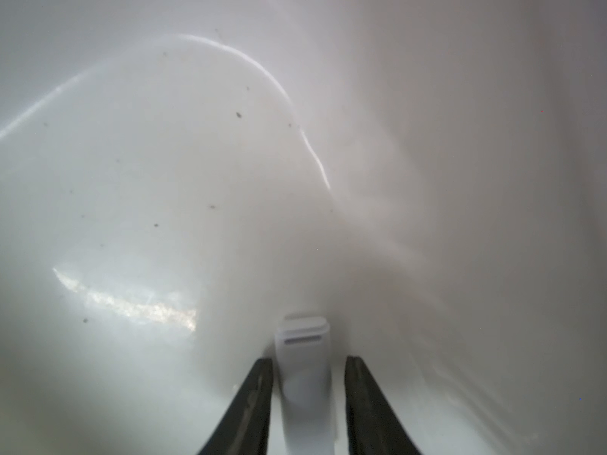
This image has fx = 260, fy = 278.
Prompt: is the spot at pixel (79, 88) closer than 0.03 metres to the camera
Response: No

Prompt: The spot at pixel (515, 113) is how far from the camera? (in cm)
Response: ~9.1 centimetres

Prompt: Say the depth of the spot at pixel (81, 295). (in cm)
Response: ~8.0 centimetres

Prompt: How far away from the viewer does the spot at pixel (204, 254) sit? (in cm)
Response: ~8.4 centimetres

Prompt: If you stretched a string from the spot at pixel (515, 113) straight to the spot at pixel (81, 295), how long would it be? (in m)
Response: ~0.156 metres

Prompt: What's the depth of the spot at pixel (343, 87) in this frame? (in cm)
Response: ~8.0 centimetres

